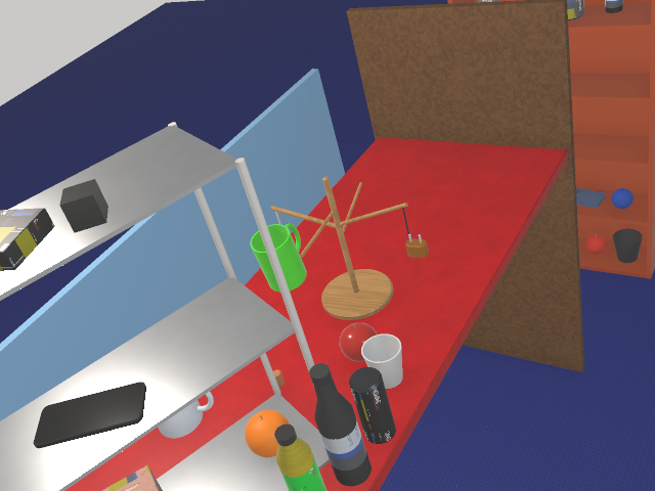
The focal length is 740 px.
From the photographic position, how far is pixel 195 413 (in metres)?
1.338

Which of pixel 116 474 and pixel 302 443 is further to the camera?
pixel 116 474

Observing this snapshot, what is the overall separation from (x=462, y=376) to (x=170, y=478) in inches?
50.14

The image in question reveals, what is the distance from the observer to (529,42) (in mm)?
1679

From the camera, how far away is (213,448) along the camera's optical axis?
1286 mm

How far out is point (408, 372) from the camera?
52.49 inches

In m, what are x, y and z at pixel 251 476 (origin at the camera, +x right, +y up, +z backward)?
(-0.127, -0.383, -1.220)

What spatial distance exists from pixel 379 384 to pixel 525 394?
1.202m

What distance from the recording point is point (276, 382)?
4.409 feet

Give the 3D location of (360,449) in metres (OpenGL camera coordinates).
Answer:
(0.051, -0.314, -1.137)

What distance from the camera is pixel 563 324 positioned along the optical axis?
215.3 centimetres

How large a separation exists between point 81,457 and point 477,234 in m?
0.971

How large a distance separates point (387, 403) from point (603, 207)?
1569 millimetres

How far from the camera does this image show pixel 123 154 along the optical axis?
99.6cm

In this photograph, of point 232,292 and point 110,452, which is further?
point 232,292

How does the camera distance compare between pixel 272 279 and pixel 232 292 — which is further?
pixel 272 279

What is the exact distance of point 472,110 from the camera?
186.6 centimetres

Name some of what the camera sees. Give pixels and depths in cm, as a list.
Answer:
- cube [84, 206]: 83.6 cm
- mug [285, 255]: 146.2 cm
- plug [417, 248]: 137.1 cm
- phone [91, 414]: 100.0 cm
